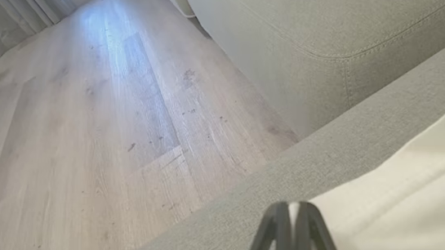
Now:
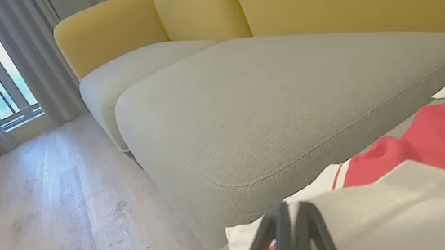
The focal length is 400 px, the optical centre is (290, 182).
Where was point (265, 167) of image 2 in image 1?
[369, 36]
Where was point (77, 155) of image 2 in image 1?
[137, 21]
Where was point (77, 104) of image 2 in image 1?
out of view
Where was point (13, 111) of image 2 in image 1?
out of view
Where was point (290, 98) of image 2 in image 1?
out of view
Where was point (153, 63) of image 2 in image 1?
out of view
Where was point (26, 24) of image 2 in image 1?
out of view
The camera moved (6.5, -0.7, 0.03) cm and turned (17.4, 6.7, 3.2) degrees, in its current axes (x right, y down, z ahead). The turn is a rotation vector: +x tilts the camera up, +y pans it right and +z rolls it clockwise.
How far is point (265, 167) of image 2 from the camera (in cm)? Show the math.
Match in image 1: (369, 36)
Lens distortion: small
Corrected for the turn = (369, 36) rotated by (-17.4, -6.7, -3.2) degrees = (313, 162)
Parallax in x = 313 - 265 = 48 px
Pixels from centre = 313 - 290 = 23 px
Depth = (focal length × move right - pixels from centre × move ahead) / parallax = (400 × 6.5 - 23 × 0.03) / 48 = (2600 - 0.69) / 48 = 2599.31 / 48 = 54.2 cm
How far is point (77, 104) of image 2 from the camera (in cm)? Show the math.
Match in image 1: out of view, so can't triangulate
Estimated depth ≈ 317.0 cm
